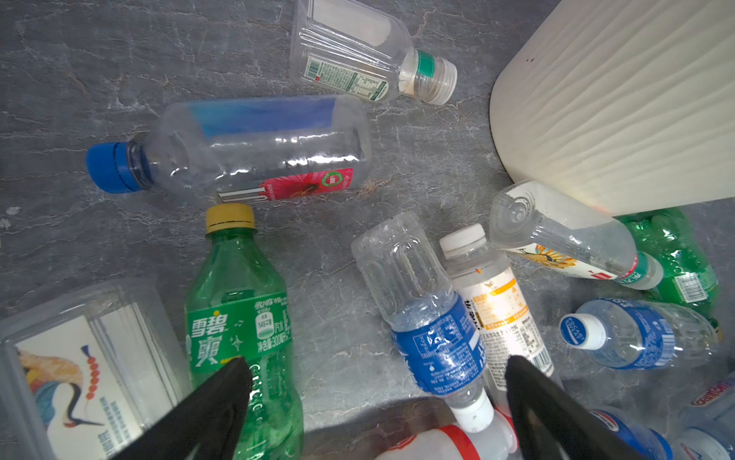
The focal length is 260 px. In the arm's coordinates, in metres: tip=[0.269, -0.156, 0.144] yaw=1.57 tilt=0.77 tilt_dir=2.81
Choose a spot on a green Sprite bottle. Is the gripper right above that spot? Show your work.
Green Sprite bottle: pixel (238, 320)
Going straight down, the gripper lands at: (321, 333)
Gap right in the image ≈ -0.056 m
Gap up in the image ≈ 0.015 m
Image right, in the arm's axes = (cos(yaw), sin(yaw)) = (cos(1.57), sin(1.57)) = (0.001, 1.000)
Image up, in the arm's axes = (-sin(yaw), cos(yaw)) = (-1.000, 0.001)
Move = gap right · image right + gap up · image up = -0.056 · (0.001, 1.000) + 0.015 · (-1.000, 0.001) = (-0.015, -0.056) m
New position = tip + move = (0.269, -0.156) + (-0.015, -0.056) = (0.254, -0.212) m
Length of the move = √((-0.015)² + (-0.056)²) = 0.058 m
Lined up (within 0.02 m)? 0.058 ≥ 0.02, so no
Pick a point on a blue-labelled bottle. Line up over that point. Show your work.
Blue-labelled bottle: pixel (437, 340)
Going straight down, the gripper lands at: (321, 333)
Gap right in the image ≈ 0.073 m
Gap up in the image ≈ -0.001 m
Image right, in the arm's axes = (cos(yaw), sin(yaw)) = (cos(1.57), sin(1.57)) = (0.001, 1.000)
Image up, in the arm's axes = (-sin(yaw), cos(yaw)) = (-1.000, 0.001)
Move = gap right · image right + gap up · image up = 0.073 · (0.001, 1.000) + (-0.001) · (-1.000, 0.001) = (0.001, 0.073) m
New position = tip + move = (0.269, -0.156) + (0.001, 0.073) = (0.270, -0.083) m
Length of the move = √(0.001² + 0.073²) = 0.073 m
Lined up already (within 0.02 m)? 0.073 ≥ 0.02, so no
